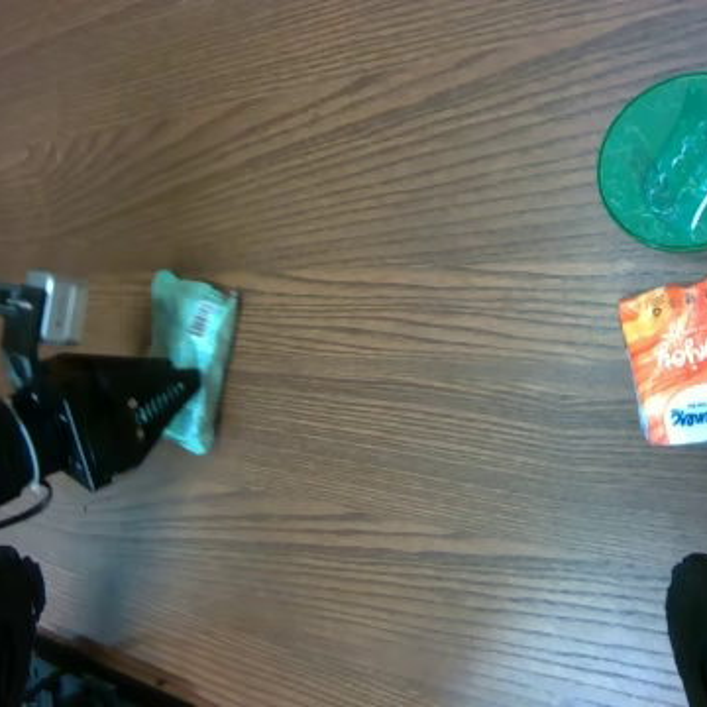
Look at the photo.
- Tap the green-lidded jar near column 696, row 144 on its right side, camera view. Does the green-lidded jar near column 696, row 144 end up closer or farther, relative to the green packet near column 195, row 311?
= closer
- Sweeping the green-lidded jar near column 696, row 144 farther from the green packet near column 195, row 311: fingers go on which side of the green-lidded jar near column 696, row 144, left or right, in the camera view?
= left
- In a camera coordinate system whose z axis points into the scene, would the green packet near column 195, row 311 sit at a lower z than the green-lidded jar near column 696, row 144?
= no
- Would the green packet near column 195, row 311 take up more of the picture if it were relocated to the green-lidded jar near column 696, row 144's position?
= yes
